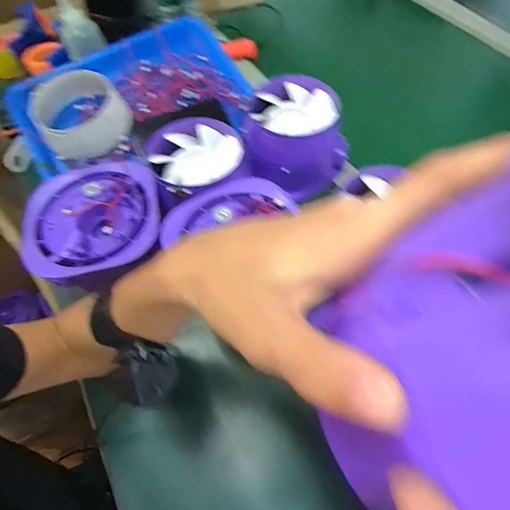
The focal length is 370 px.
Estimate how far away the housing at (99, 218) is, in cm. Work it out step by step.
Edges: (22, 225), (160, 225)
Real size ≈ 15.4 cm
Size in the image = 160 − 22 = 138 px
Distance from the camera = focal length × real size ÷ size in the image = 370 × 15.4 ÷ 138 = 41.3 cm
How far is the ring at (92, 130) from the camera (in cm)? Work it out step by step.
Edges: (55, 76), (105, 156)
Real size ≈ 14.6 cm
Size in the image = √((105 − 55)² + (156 − 76)²) = 94 px
Distance from the camera = focal length × real size ÷ size in the image = 370 × 14.6 ÷ 94 = 57.5 cm
